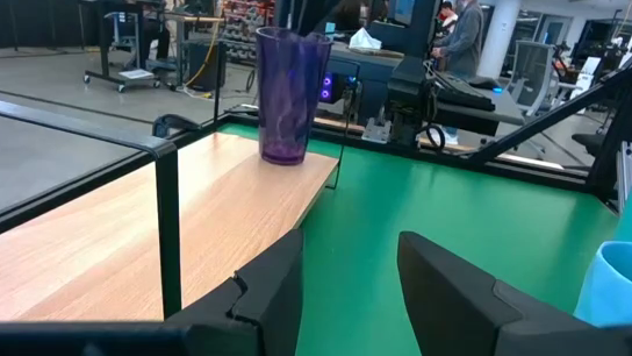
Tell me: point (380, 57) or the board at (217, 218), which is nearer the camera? the board at (217, 218)
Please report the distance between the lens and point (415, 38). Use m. approx. 0.659 m
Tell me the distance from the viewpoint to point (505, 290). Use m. approx. 0.070 m
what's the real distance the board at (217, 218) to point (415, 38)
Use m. approx. 0.490 m
